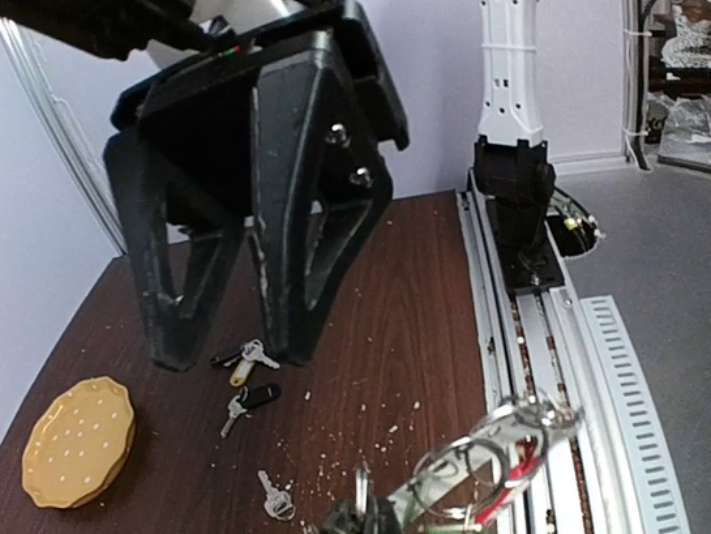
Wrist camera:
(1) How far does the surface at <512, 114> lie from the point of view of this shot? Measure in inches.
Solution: 16.3 inches
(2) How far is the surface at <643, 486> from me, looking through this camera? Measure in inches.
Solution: 10.7 inches
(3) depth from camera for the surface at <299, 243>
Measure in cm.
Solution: 10.7 centimeters
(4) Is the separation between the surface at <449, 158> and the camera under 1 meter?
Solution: yes
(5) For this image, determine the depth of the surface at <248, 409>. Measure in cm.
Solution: 44.8 centimeters
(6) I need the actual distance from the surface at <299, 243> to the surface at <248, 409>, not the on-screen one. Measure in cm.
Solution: 39.0 centimeters
